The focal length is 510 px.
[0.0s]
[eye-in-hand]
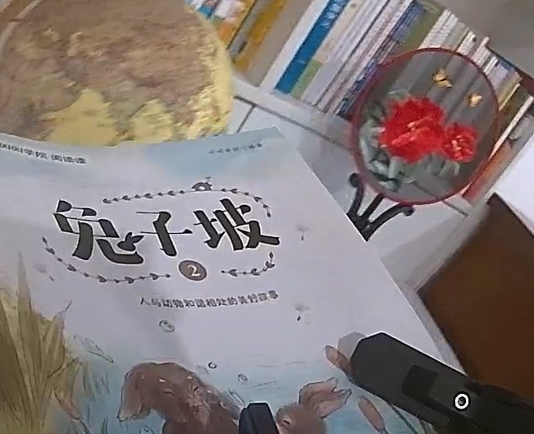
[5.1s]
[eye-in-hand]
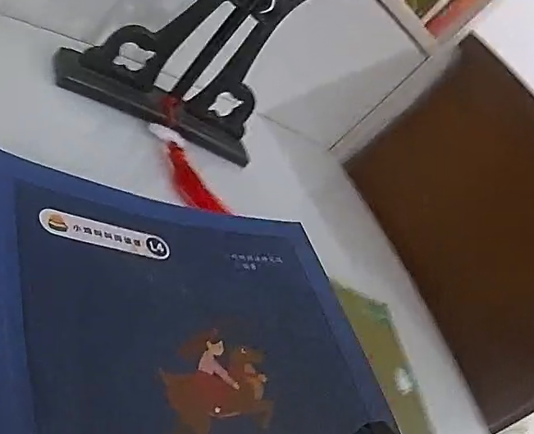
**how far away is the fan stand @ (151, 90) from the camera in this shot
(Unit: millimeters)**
324

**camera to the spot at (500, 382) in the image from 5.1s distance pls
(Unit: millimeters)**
460

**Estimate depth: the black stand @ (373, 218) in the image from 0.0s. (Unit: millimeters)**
676

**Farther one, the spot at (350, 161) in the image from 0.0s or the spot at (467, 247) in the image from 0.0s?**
spot at (467, 247) in the image from 0.0s

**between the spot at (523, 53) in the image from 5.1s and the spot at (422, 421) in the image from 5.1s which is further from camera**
spot at (523, 53) in the image from 5.1s

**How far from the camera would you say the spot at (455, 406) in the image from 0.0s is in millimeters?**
142

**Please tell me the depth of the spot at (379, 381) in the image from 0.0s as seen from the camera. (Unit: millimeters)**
152

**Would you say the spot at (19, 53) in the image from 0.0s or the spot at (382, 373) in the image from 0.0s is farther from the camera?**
spot at (19, 53) in the image from 0.0s

